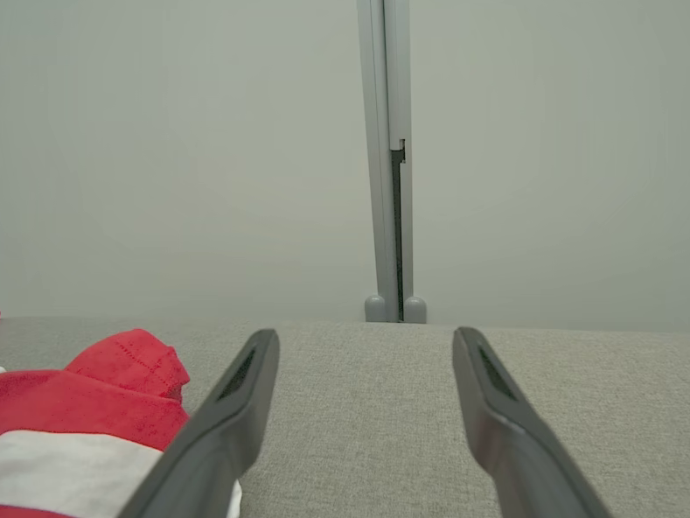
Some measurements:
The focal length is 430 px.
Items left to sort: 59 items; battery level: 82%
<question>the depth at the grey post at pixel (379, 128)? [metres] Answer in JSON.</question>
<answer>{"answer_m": 0.670}</answer>
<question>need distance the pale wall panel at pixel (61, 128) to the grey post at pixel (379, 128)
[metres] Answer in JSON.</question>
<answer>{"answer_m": 0.570}</answer>
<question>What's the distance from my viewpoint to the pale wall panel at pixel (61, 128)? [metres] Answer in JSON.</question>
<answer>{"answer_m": 0.774}</answer>
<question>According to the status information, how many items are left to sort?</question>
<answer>There are 59 items left to sort.</answer>
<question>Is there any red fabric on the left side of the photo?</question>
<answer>Yes, there is red fabric on the left side.</answer>
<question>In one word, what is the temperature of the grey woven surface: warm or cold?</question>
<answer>Indeterminable</answer>
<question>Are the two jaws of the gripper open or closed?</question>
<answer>Open and apart</answer>
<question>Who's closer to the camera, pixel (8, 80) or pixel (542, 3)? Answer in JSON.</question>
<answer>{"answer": "pixel (542, 3)"}</answer>
